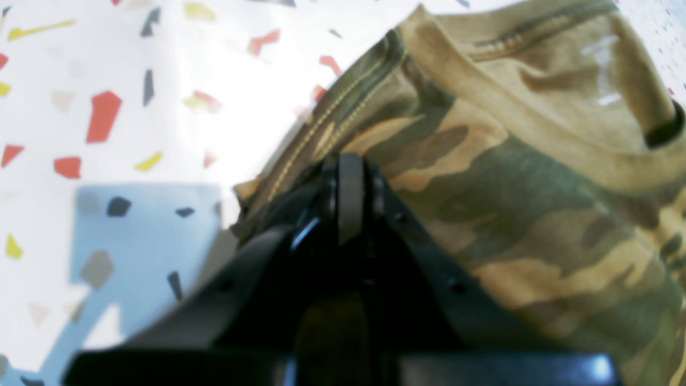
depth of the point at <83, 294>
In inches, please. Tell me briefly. About 3.8 in from the camera.
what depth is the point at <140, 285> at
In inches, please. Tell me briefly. Approximately 4.1 in.
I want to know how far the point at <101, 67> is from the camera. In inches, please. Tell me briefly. Roughly 4.4 in.
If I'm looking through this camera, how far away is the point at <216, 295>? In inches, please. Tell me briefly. Depth: 2.4 in.
